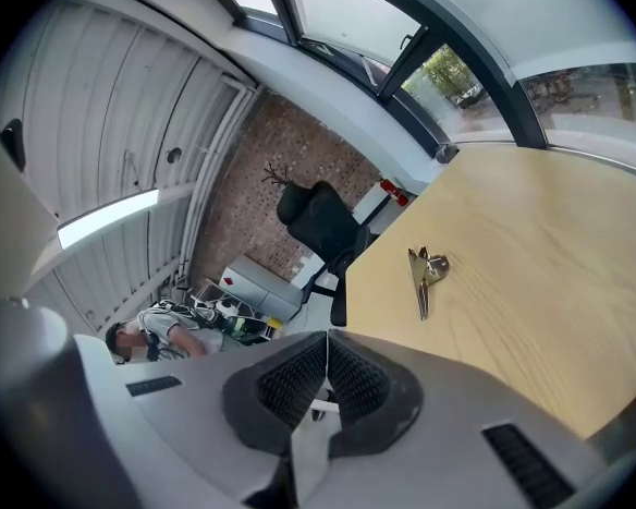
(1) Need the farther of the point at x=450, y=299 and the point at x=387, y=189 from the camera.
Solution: The point at x=387, y=189.
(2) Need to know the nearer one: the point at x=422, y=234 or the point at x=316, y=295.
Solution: The point at x=422, y=234.
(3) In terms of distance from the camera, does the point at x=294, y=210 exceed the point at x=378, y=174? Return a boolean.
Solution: False
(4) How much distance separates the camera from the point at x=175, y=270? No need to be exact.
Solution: About 11ft.
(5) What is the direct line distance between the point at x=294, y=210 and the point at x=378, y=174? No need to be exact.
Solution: About 6ft.
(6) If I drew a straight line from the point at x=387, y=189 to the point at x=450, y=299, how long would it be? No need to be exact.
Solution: About 6ft.
